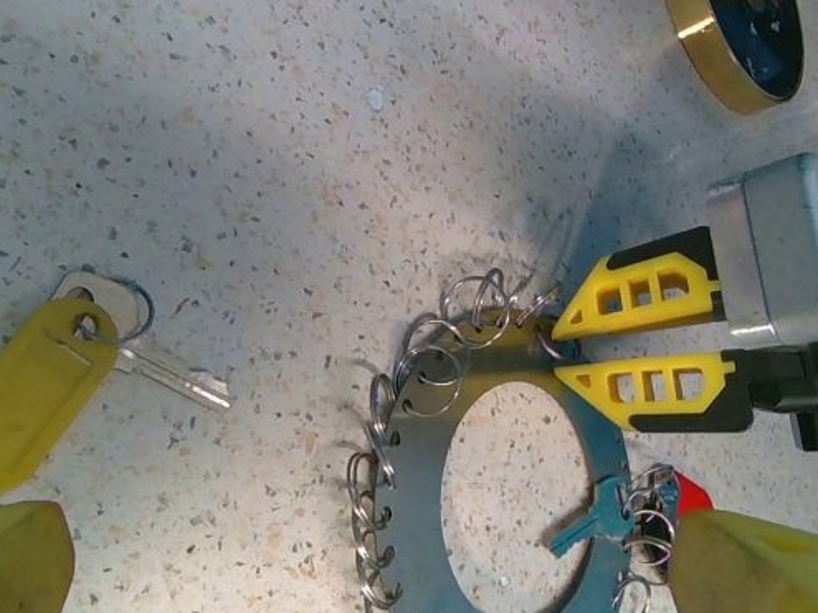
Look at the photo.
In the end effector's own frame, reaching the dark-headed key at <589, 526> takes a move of 8.6 cm to the right, 11.9 cm down and 11.9 cm forward.
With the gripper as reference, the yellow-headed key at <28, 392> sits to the left.
